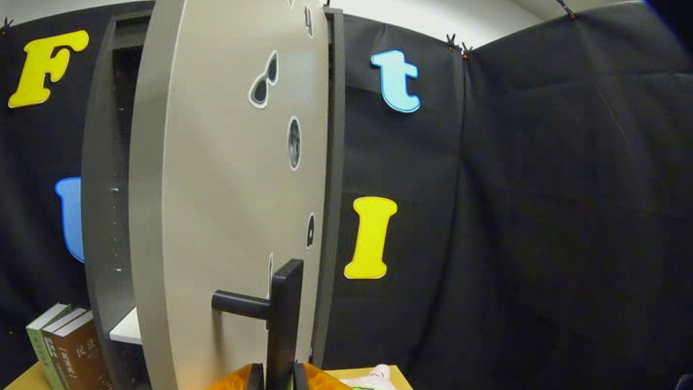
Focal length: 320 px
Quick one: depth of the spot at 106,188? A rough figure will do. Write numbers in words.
Thirteen inches
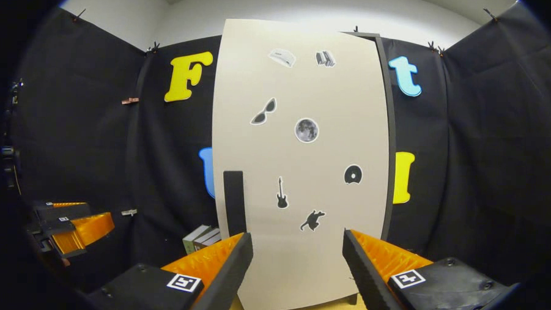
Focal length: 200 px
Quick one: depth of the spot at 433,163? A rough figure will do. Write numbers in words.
Thirty-one inches
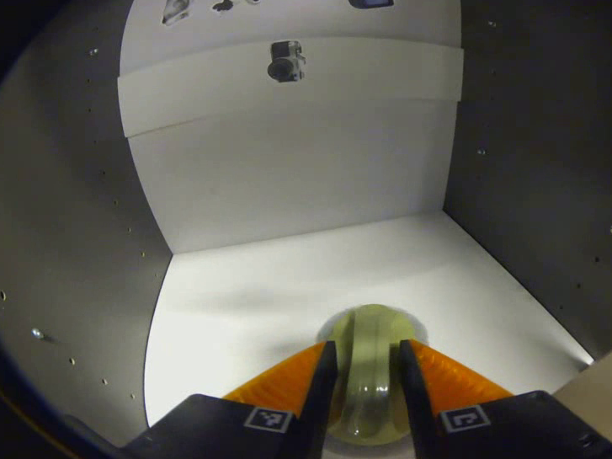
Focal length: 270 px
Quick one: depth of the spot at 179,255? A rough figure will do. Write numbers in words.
Twelve inches
